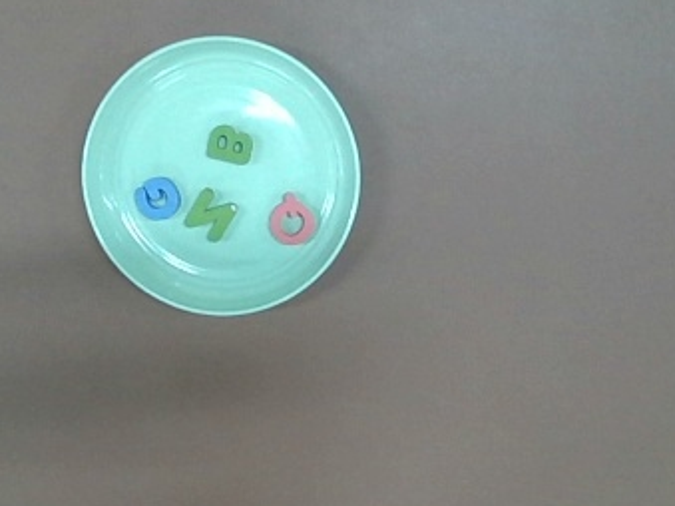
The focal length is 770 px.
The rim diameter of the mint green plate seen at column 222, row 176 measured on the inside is 18.6 centimeters.
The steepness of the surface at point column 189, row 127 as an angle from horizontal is 1°.
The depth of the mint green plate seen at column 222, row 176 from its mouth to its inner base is 2.1 centimeters.
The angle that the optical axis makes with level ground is 80°.
